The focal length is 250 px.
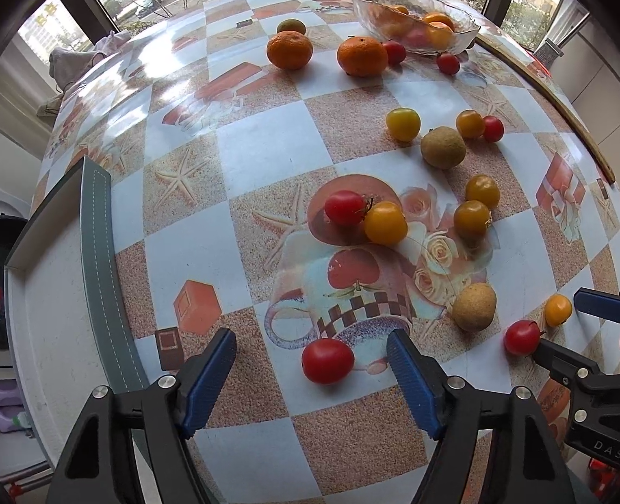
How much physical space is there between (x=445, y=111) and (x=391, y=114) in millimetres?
60

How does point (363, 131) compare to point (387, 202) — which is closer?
point (387, 202)

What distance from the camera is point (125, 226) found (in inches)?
5.76

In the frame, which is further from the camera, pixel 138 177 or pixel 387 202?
pixel 138 177

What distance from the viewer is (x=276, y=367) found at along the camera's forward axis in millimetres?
118

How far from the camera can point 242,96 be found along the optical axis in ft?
0.538

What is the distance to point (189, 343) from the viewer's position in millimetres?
124

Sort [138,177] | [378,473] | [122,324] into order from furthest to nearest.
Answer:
[138,177] → [122,324] → [378,473]

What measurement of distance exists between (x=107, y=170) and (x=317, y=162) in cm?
18.9

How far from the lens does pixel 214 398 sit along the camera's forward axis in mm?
79

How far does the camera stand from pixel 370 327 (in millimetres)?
120

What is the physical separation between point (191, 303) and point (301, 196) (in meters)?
0.087

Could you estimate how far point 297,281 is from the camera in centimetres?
12.8

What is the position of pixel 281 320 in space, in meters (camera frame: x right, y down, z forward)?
(-0.015, 0.035, 0.123)

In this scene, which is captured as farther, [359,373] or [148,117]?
[148,117]

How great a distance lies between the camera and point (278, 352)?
120mm

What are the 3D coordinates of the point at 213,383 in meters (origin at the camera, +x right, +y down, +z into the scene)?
(-0.037, 0.049, 0.080)

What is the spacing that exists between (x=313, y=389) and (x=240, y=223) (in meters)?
0.098

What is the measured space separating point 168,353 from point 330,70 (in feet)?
0.765

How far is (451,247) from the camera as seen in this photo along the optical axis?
0.125m

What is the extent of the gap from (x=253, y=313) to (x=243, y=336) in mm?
13

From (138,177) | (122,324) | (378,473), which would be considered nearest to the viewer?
(378,473)

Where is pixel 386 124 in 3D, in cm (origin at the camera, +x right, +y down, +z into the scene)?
(4.7, -8.1, 13.8)
